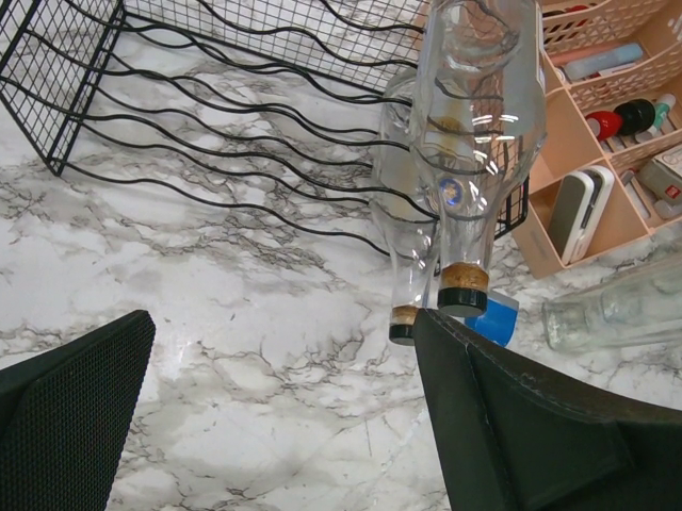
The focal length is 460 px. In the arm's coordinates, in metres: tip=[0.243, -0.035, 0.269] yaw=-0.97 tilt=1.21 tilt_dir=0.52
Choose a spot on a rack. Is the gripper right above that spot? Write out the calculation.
Rack: at (220, 93)
Where the gripper would land: (229, 382)
Offset right in the picture ~ -0.025 m
Offset up in the picture ~ 0.284 m
Picture right, in the arm's axes = (cos(yaw), sin(yaw)) = (cos(-0.97), sin(-0.97)) = (0.565, -0.825)
Picture up, in the arm's axes = (-sin(yaw), cos(yaw)) = (0.825, 0.565)
Move = offset right * picture right + offset up * picture up = -0.025 * (0.565, -0.825) + 0.284 * (0.825, 0.565) = (0.220, 0.181) m
New position = tip + move = (0.243, -0.035) + (0.220, 0.181) = (0.463, 0.146) m
Distance to move = sqrt(0.220**2 + 0.181**2) = 0.285 m
Lined up (within 0.02 m)? 0.285 >= 0.02, so no
